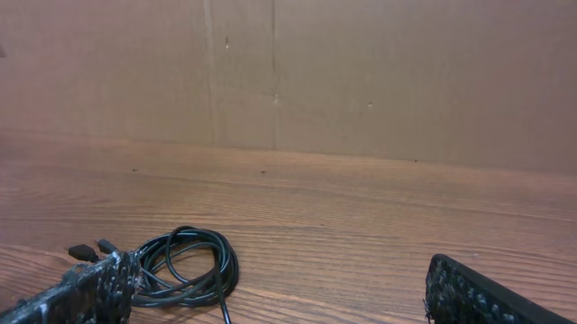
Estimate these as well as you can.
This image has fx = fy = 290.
I need to center on the black plug seen at x=81, y=252. Shift left or right? Tell me briefly.
To grasp the black plug seen at x=81, y=252, the jaws have to slide left.

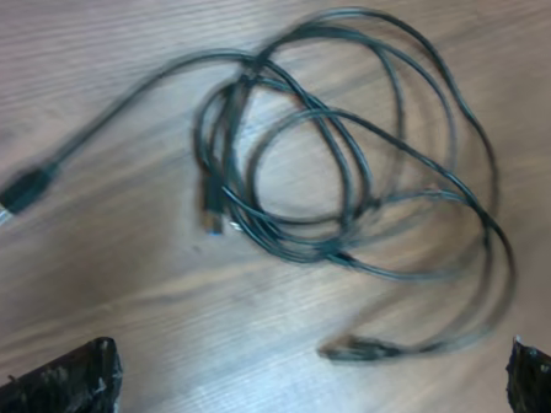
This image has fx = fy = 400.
I need to center on the black plug seen at x=26, y=188. Shift left or right? Tell me briefly.
To grasp the black plug seen at x=26, y=188, the jaws have to slide left.

